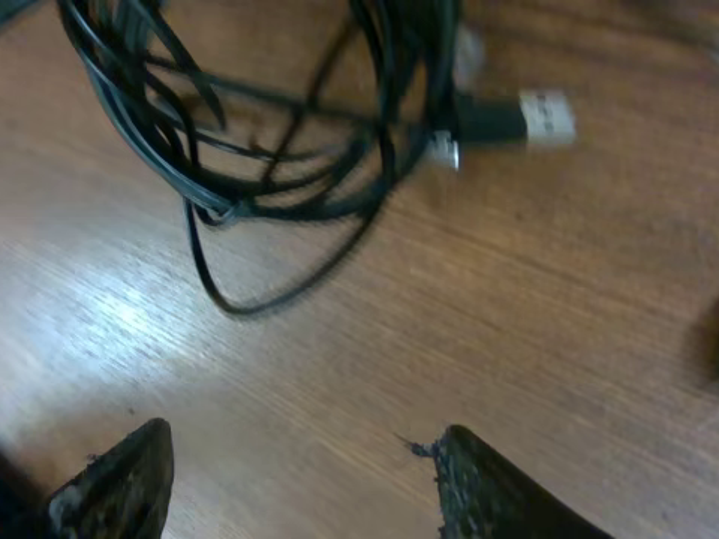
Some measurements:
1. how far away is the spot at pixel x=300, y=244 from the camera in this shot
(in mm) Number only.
213
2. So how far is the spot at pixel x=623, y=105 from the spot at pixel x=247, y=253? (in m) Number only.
0.156
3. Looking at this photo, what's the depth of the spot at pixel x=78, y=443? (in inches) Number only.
10.7
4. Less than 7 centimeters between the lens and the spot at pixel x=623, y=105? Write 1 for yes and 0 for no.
0
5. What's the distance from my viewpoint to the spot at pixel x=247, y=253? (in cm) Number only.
22.4
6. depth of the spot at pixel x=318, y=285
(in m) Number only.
0.210
